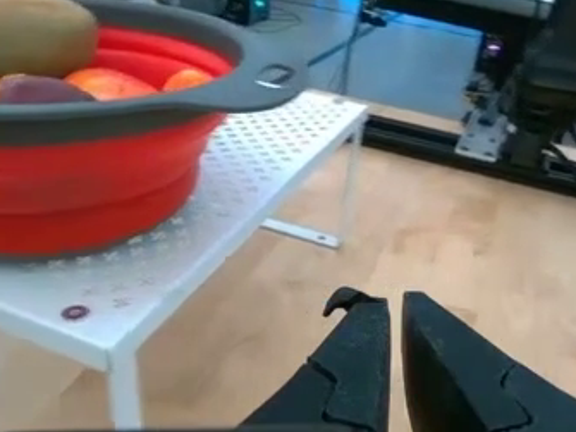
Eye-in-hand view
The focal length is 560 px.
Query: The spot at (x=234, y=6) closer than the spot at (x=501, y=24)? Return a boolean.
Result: false
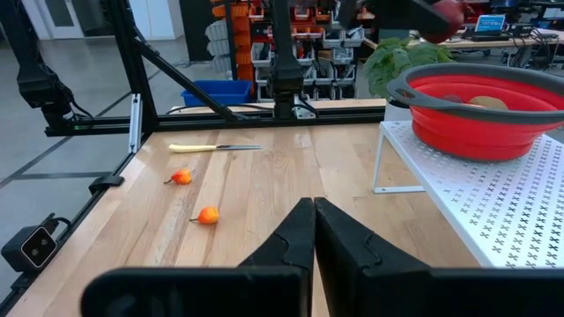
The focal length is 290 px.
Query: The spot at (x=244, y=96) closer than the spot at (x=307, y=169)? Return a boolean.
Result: false
